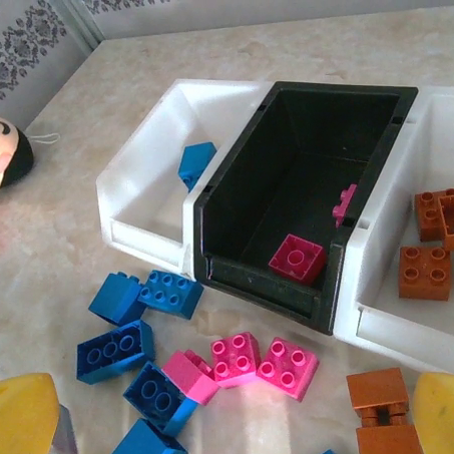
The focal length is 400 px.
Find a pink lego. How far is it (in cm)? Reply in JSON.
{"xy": [288, 368], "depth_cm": 26.7}
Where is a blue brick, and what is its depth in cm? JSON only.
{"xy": [123, 350], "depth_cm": 32.1}
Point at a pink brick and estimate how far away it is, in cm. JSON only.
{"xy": [185, 375], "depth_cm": 27.8}
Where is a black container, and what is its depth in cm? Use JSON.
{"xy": [317, 139], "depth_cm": 36.6}
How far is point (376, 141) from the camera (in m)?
0.33
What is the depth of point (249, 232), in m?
0.35
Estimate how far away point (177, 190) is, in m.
0.43
